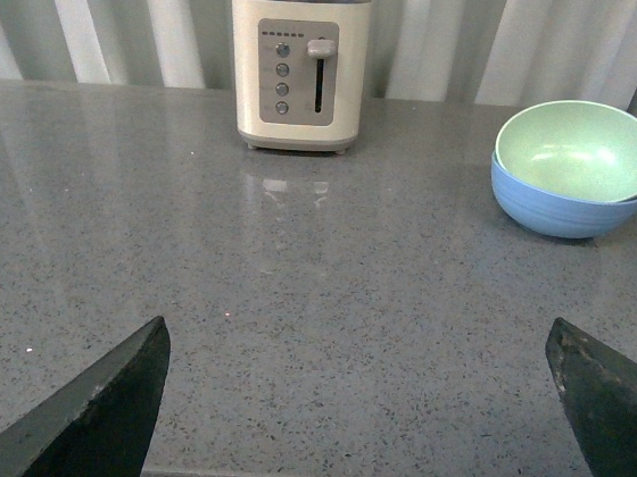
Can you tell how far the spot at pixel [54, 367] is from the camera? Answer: 0.266 m.
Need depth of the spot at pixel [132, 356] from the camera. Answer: Roughly 0.083 m from the viewpoint.
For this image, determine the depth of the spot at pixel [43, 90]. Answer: Roughly 0.773 m.
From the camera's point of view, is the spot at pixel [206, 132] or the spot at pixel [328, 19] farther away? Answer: That would be the spot at pixel [206, 132].
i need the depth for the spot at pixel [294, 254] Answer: I'd say 0.379 m.
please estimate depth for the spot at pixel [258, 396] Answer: Roughly 0.254 m from the viewpoint.
